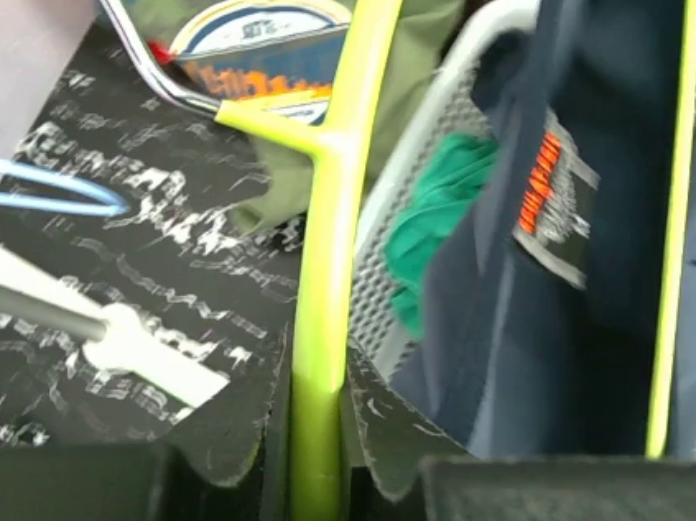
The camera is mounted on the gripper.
Question: What's the distance to the spot at <33, 22> from the camera position?
(1) 0.916 m (2) 0.651 m
Answer: 2

Question: What is the depth value of the spot at <686, 318>?
(1) 0.370 m (2) 0.588 m (3) 0.233 m (4) 0.935 m
Answer: 1

Question: whether the spot at <40, 257> is farther from the viewer than the spot at <275, 110>
(1) Yes (2) No
Answer: 1

